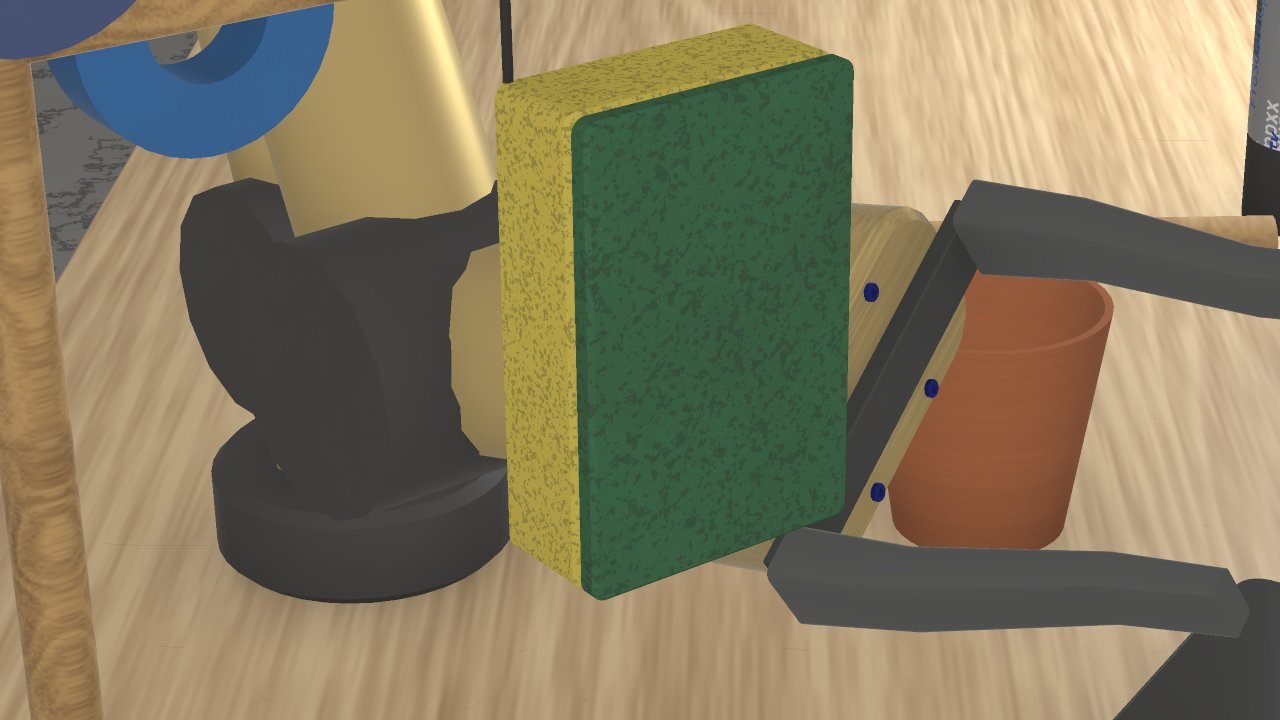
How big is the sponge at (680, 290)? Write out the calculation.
Physical size ≈ 11.2 cm
Edges: (672, 42), (690, 568)
Apparent size = √((690 - 672)² + (568 - 42)²) = 526 px
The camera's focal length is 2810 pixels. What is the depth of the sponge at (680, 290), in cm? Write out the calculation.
Distance from the camera = focal length × physical size / apparent size = 2810 × 11.2 / 526 = 59.8 cm
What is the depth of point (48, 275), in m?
0.584
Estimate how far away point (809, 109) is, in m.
0.577
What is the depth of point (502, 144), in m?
0.570
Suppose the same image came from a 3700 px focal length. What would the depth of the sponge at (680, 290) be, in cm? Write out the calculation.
Distance from the camera = focal length × physical size / apparent size = 3700 × 11.2 / 526 = 78.8 cm
